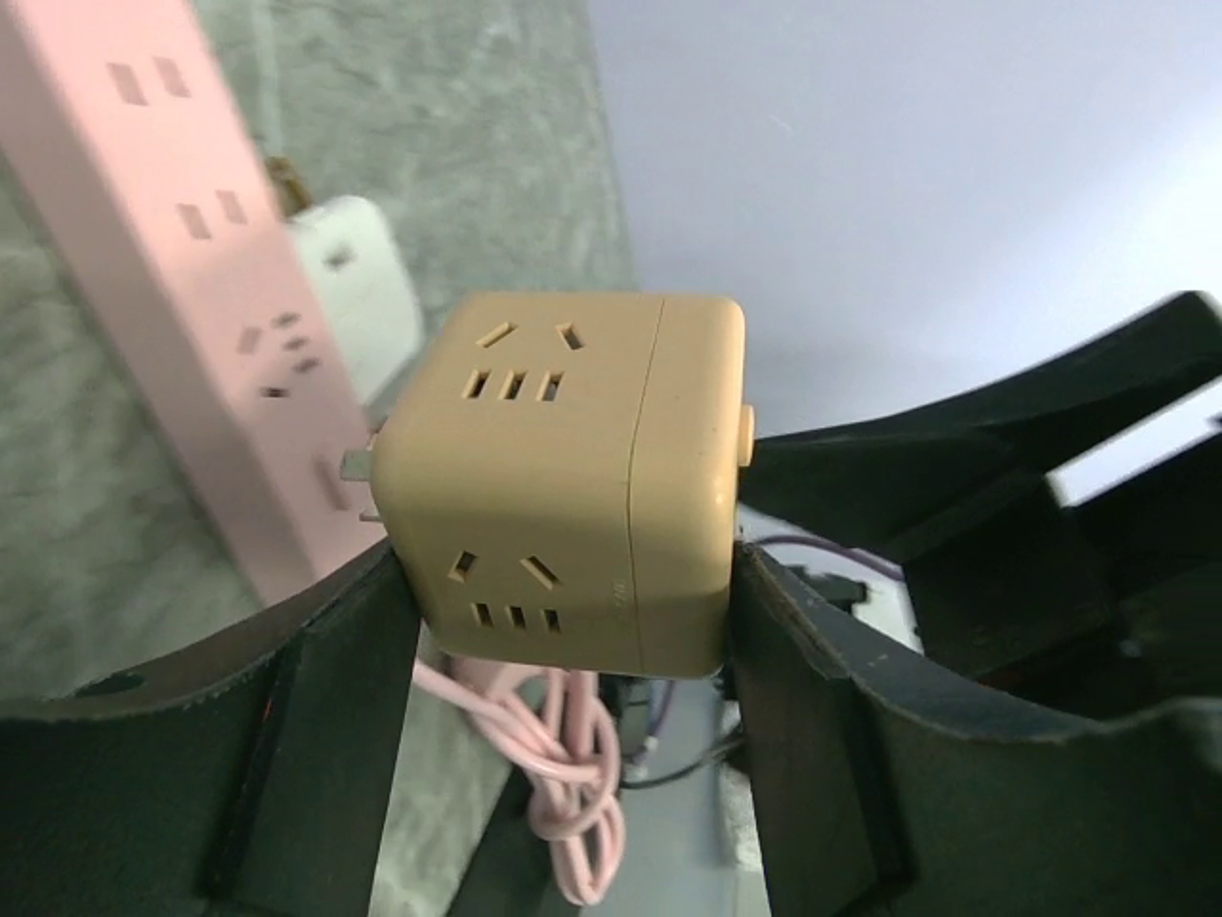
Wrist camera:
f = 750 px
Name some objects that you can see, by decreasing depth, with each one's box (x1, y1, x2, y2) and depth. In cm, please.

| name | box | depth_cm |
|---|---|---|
| white plug | [290, 195, 424, 409] | 23.5 |
| pink power strip | [0, 0, 382, 604] | 14.8 |

